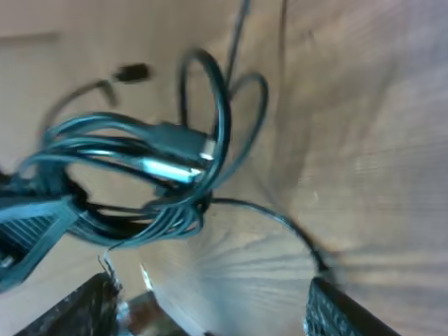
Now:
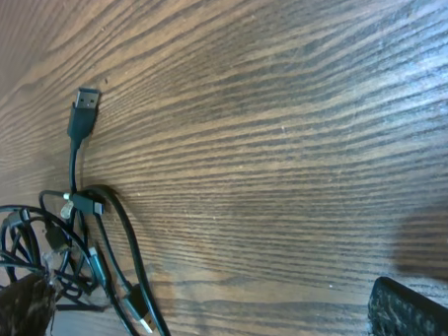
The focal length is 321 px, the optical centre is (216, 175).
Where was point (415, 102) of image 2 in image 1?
out of view
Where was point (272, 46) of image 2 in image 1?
out of view
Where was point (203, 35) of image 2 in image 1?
out of view
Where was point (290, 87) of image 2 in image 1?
out of view
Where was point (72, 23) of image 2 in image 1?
out of view
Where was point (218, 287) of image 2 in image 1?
out of view
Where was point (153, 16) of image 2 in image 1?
out of view
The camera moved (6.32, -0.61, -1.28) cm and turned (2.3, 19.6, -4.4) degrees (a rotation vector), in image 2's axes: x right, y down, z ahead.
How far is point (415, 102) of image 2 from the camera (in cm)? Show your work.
In image 1: out of view, so can't triangulate
Estimated depth ~ 9.1 cm
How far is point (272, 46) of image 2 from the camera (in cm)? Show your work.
In image 1: out of view, so can't triangulate
Estimated depth ~ 11.6 cm
